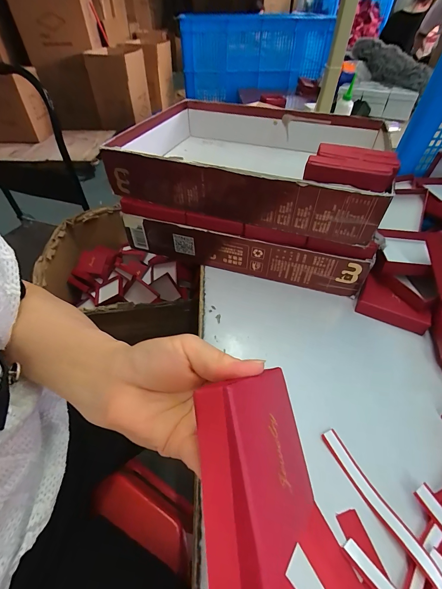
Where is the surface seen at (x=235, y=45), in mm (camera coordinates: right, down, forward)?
(76, -1300, 1436)

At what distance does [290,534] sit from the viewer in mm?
147

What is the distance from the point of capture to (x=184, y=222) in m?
0.431

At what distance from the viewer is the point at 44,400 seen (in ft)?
1.065

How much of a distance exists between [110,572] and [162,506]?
111 mm

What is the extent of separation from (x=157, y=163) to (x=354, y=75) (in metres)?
1.046

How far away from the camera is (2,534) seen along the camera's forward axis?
220 millimetres

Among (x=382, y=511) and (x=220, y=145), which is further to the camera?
(x=220, y=145)

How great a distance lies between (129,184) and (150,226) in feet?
0.233

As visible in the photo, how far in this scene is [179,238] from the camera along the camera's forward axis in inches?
17.88

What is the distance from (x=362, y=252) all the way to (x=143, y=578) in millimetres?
503

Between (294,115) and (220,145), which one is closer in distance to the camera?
(294,115)

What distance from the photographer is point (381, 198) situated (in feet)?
1.019

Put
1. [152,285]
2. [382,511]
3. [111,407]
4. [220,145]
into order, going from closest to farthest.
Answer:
[111,407]
[382,511]
[220,145]
[152,285]

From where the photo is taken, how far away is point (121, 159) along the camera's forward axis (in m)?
0.399

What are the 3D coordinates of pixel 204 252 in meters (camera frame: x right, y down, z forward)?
(-0.028, -0.071, 0.460)

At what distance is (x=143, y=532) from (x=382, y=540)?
1.047 feet

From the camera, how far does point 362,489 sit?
260mm

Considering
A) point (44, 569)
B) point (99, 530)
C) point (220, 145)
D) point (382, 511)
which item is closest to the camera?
point (382, 511)

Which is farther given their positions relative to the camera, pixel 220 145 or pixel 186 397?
pixel 220 145

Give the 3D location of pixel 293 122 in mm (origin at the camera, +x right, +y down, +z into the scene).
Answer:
(145, -344, 552)

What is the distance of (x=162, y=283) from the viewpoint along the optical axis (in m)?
0.902

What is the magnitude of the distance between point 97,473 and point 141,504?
82mm
